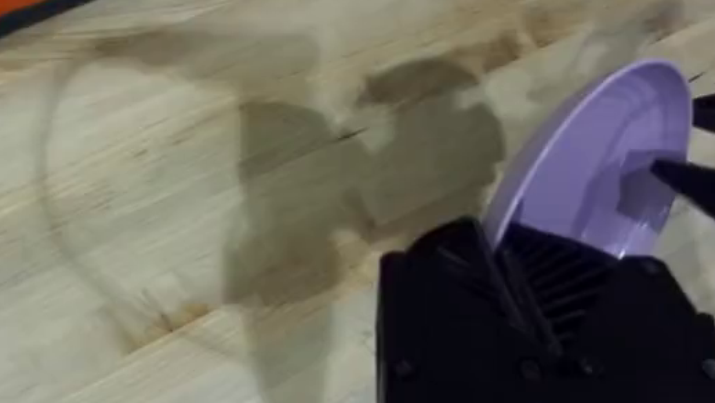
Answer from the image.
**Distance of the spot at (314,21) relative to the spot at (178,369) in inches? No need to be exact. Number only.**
13

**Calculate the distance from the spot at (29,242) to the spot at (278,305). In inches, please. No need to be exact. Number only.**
8

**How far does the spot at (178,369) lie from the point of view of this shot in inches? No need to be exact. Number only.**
17

